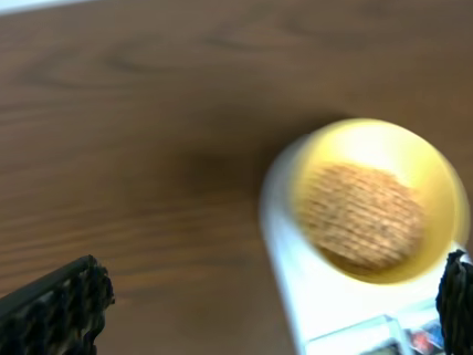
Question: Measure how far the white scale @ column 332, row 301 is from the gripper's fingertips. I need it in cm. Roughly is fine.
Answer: 19 cm

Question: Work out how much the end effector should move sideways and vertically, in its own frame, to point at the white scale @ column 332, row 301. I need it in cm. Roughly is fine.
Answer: 4 cm to the right; 14 cm down

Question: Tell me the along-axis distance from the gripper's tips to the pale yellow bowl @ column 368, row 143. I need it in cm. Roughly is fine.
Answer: 18 cm

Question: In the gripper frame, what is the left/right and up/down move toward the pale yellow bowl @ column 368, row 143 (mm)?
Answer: 71 mm to the right; 41 mm down

